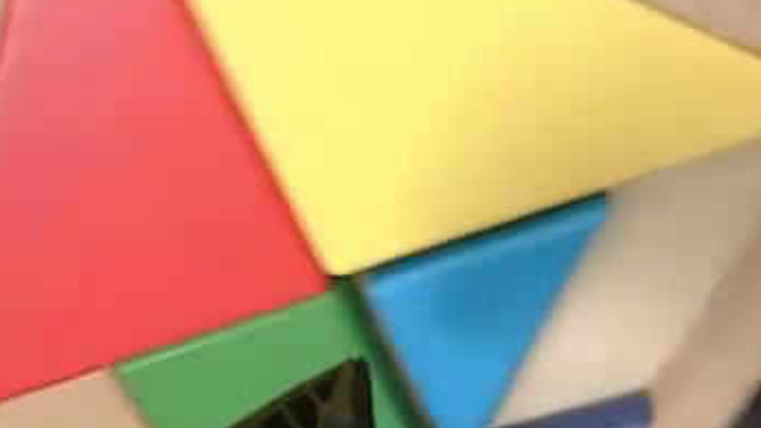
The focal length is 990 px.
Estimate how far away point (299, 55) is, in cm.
11.8
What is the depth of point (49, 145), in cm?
12.5
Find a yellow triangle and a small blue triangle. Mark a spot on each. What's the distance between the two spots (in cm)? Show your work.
Yellow triangle: at (437, 84), depth ~ 12.0 cm
Small blue triangle: at (461, 306), depth ~ 13.7 cm
Gap in the image plane ~ 2.8 cm
Depth gap = 13.7 - 12.0 = 1.7 cm
Distance = sqrt(gap in the image plane**2 + depth gap**2) = sqrt(2.8**2 + 1.7**2) = 3.3 cm
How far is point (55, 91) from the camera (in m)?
0.121
